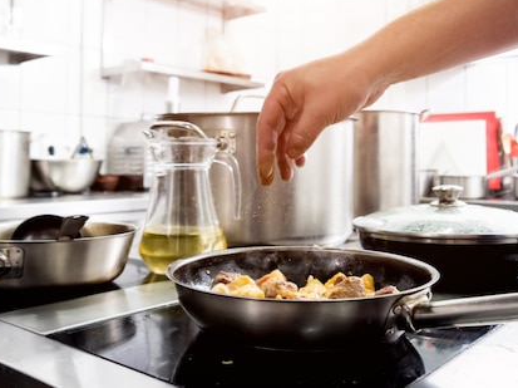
Please identify which of the pot lid at column 452, row 222 and the food in pan at column 292, row 290 is nearest the camera. Answer: the food in pan
Can u tell how long the food in pan at column 292, row 290 is
Report lengths in m. Answer: about 0.188 meters
How much is the distance from the pot lid at column 452, row 222 to the black frying pan at column 333, row 314 (m)? Answer: about 0.374 meters
